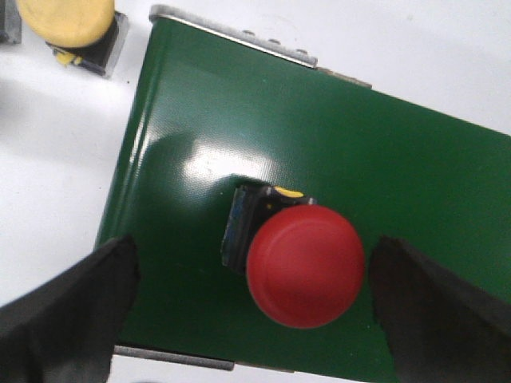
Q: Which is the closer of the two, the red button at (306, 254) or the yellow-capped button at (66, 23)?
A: The red button is nearer the lens.
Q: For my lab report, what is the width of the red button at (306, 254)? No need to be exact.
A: Maybe 4 centimetres.
